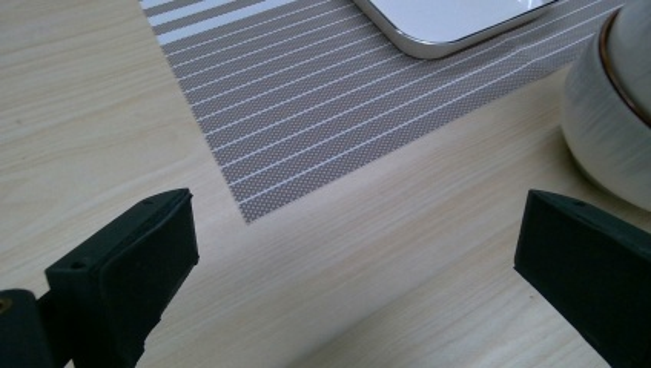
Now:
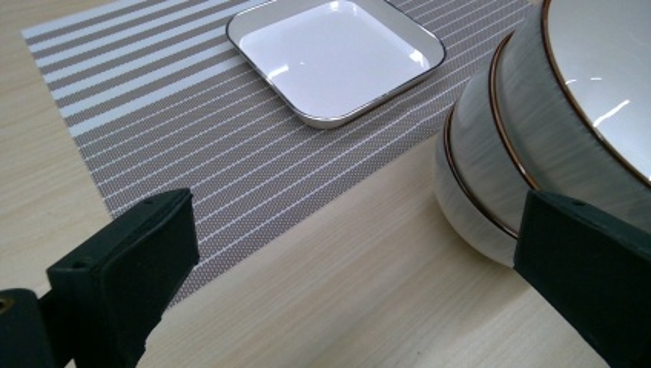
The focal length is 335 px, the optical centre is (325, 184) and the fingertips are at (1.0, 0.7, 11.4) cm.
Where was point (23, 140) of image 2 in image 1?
[114, 44]
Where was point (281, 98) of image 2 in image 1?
[377, 24]
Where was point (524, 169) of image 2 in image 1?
out of view
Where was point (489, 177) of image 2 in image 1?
out of view
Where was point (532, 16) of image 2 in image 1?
out of view
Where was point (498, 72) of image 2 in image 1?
out of view
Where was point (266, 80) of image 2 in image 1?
[361, 6]
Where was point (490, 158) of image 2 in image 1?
out of view
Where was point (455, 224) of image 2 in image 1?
[587, 161]
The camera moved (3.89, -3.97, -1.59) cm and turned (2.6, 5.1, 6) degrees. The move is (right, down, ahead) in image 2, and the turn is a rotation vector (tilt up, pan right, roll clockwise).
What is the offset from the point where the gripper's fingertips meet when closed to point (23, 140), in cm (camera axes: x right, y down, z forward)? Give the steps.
Match in image 1: (114, 44)
Lens distortion: small
With the camera's turn undone = (114, 44) rotated by (-2.6, -5.1, -6) degrees = (60, 78)
Shift in y = 78 - 140 = -62 px
Pixels from centre = 78 - 184 = -106 px
Depth = (focal length × move down - pixels from centre × move ahead) / shift = (335 × (-3.97) - (-106) × (-1.59)) / (-62) = (-1329.95 - 168.54) / (-62) = -1498.49 / (-62) = 24.2 cm
Right of the camera ≈ -22.1 cm
Down from the camera ≈ -3.2 cm
Offset = (right, down, depth) - fingertips = (-22.1, -3.2, 24.2) - (1.0, 0.7, 11.4) = (-23.1, -3.9, 12.8) cm
Between the fingers? no
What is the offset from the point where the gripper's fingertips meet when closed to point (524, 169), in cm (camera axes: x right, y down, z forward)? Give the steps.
Match in image 1: out of view, so can't triangulate
Depth by eye ≈ 13.0 cm
Right of the camera = (x - centre x) × depth / focal length = (524 - 325) × 13.0 / 335 = 7.7 cm
Down from the camera = (y - centre y) × depth / focal length = (169 - 184) × 13.0 / 335 = -0.6 cm
Offset = (right, down, depth) - fingertips = (7.7, -0.6, 13.0) - (1.0, 0.7, 11.4) = (6.7, -1.3, 1.6) cm
Between the fingers? no
